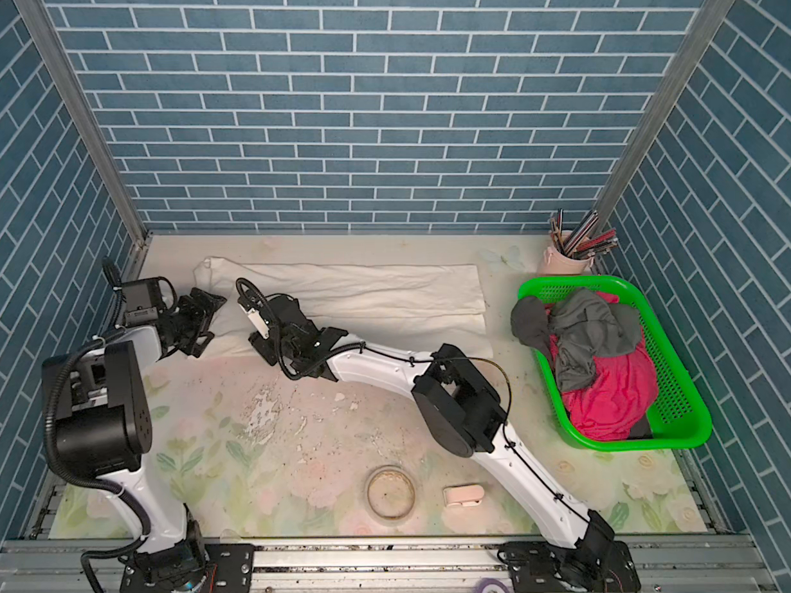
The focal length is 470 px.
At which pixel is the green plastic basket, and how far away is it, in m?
(683, 419), 0.863 m
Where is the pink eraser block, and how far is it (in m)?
(454, 495), 0.809 m
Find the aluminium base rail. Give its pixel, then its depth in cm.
(712, 569), 77.3 cm
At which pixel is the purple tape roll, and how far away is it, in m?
(484, 587), 0.730 m
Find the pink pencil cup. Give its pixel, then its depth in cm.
(552, 262), 106.4 cm
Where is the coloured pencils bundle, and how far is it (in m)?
(582, 238), 1.072 m
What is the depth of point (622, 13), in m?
0.86
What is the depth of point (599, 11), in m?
0.86
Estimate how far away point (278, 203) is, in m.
1.20
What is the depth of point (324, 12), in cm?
85.1
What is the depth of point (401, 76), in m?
0.94
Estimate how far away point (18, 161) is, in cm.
82.0
